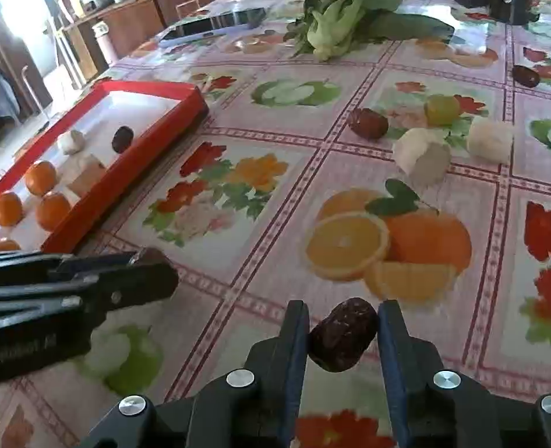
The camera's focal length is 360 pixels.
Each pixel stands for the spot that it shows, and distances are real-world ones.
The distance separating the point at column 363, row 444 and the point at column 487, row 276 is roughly 9.9 cm.
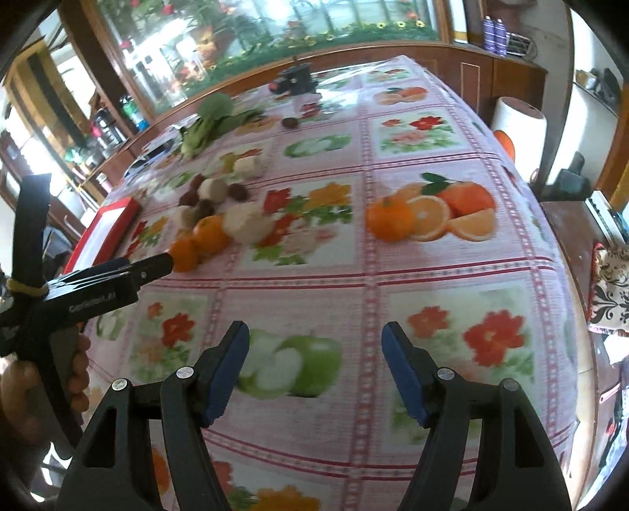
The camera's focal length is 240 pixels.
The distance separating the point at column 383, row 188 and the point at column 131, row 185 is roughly 57.7 cm.
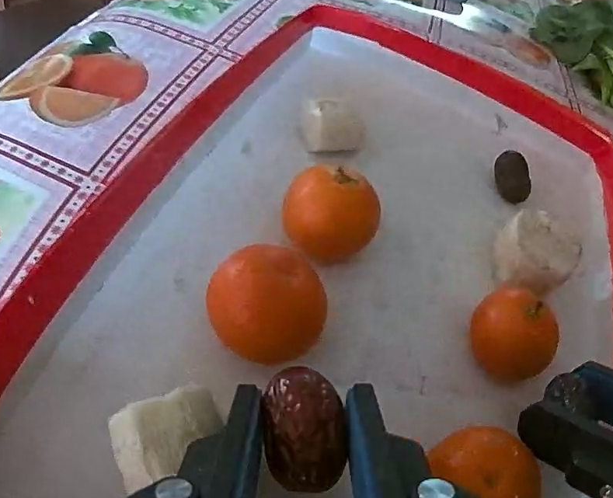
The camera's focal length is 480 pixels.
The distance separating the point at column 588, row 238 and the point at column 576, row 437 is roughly 14.2 cm.
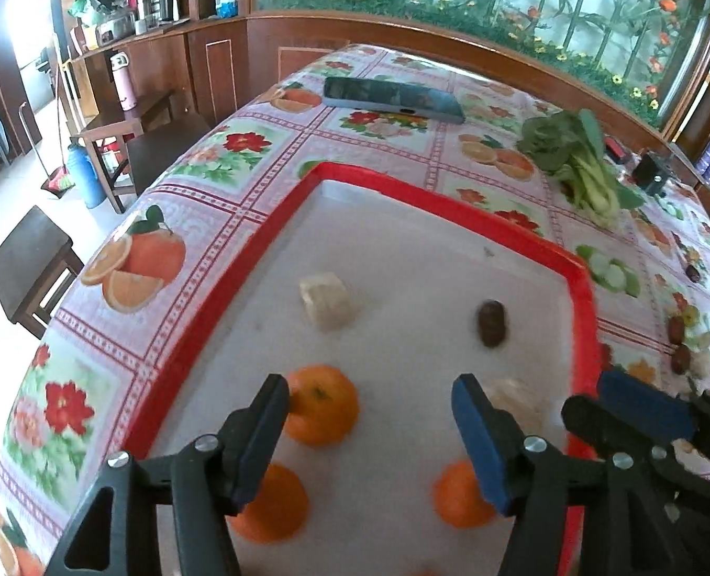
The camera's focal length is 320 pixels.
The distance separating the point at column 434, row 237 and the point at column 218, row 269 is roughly 14.1 cm.
